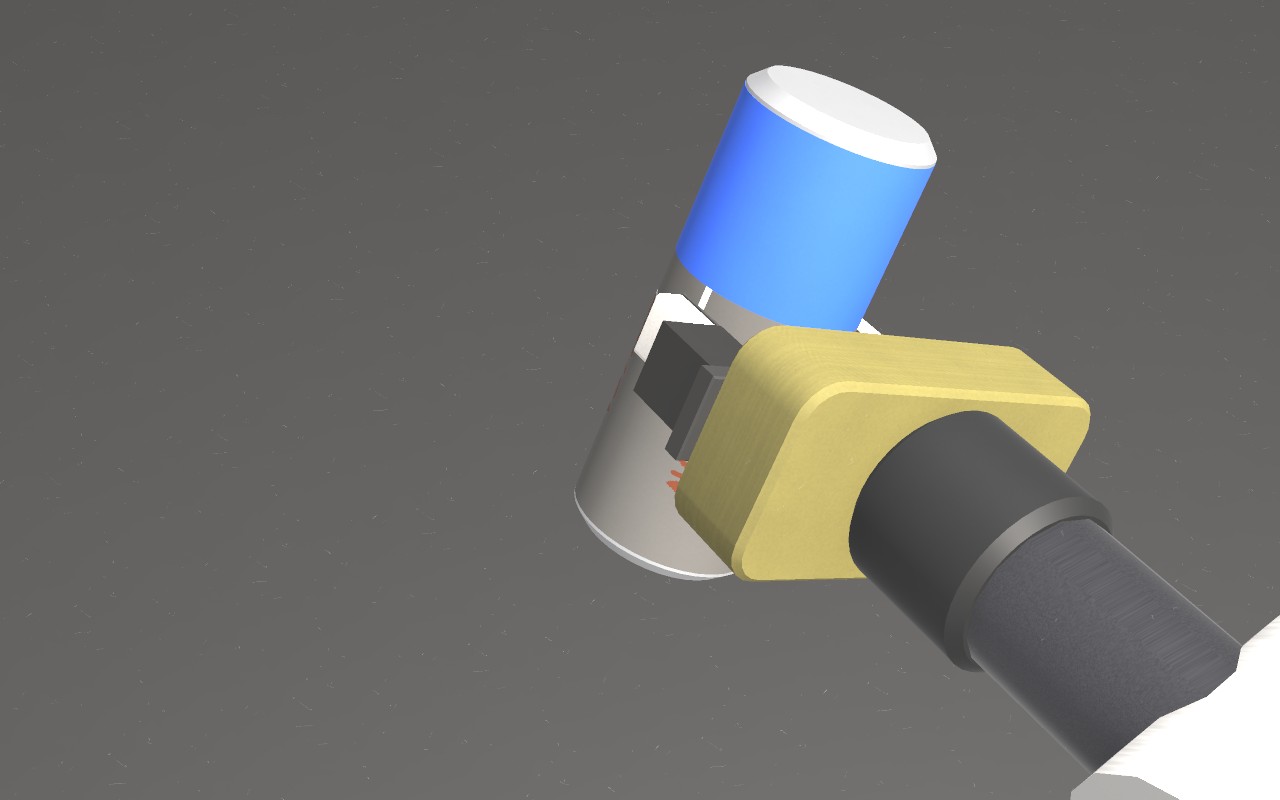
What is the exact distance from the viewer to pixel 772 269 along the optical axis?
1.497 ft

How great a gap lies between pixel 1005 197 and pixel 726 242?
1544 millimetres

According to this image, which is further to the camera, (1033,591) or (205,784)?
(205,784)

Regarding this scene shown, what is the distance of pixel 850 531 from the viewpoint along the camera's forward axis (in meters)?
0.426

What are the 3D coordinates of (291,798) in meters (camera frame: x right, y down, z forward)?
(-0.280, 0.321, 1.465)

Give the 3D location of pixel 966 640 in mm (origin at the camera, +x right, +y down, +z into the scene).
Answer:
(73, 54, 405)

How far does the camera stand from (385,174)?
1941 mm

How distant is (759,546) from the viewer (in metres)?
0.417

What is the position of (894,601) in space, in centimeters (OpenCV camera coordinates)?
(5.9, 4.7, 42.3)

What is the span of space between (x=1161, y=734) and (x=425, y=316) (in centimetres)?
149.6

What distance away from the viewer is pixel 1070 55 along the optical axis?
210.8 centimetres

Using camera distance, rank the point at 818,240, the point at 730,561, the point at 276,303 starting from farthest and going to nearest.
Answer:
the point at 276,303 > the point at 818,240 > the point at 730,561

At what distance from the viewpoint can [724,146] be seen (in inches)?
18.28

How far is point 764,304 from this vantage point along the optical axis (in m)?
0.460

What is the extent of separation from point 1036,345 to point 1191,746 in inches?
58.99

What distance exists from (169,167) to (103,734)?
686 mm

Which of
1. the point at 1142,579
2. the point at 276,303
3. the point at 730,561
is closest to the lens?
the point at 1142,579

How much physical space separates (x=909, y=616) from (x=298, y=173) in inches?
63.12

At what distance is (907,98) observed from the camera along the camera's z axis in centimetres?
204.9

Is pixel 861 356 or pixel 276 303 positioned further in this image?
pixel 276 303

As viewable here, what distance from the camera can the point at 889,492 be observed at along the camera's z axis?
41.6cm

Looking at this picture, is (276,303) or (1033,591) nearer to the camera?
(1033,591)

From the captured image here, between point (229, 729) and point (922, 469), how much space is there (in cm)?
119.1
